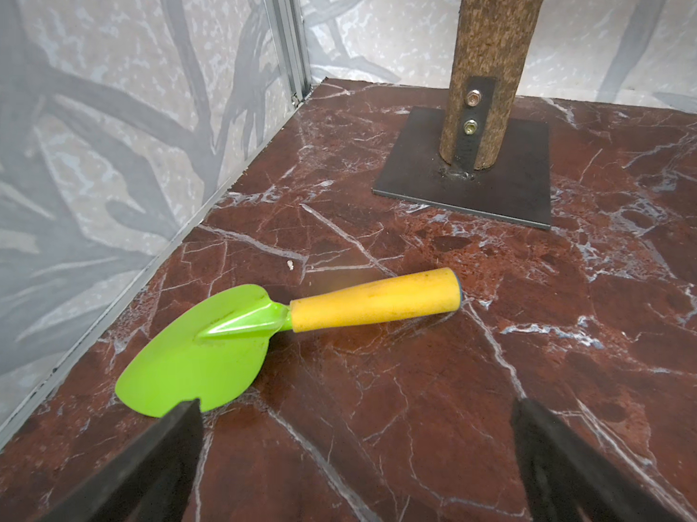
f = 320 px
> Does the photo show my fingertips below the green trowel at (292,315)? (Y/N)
Y
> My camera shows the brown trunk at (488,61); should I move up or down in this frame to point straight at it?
up
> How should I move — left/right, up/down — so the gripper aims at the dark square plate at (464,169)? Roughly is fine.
right: 95 millimetres; up: 10 millimetres
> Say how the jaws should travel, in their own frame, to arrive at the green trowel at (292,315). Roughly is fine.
left: 36 millimetres; down: 30 millimetres; forward: 78 millimetres
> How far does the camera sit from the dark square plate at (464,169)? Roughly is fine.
281 millimetres
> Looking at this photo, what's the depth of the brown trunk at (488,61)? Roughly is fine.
221 millimetres
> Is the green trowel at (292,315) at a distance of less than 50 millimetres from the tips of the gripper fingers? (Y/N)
N
